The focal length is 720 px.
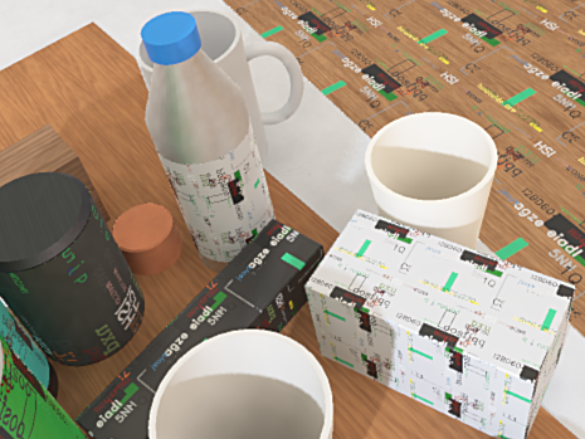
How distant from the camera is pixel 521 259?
122.4 centimetres

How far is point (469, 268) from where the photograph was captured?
381 millimetres

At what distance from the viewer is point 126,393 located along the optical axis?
409 millimetres

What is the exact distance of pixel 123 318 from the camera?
45.6cm

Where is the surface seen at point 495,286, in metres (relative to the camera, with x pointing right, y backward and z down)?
(0.103, -0.372, 0.034)

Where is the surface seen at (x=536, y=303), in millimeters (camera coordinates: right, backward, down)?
(120, -362, 41)

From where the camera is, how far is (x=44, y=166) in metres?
0.494

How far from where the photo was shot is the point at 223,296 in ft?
1.448

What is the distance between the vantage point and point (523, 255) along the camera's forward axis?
4.029ft

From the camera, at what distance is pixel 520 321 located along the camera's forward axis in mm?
357

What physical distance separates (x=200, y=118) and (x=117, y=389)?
0.522 ft

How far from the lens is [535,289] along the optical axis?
36.7 cm

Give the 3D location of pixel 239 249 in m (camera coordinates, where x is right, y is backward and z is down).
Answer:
(-0.035, -0.476, 0.020)
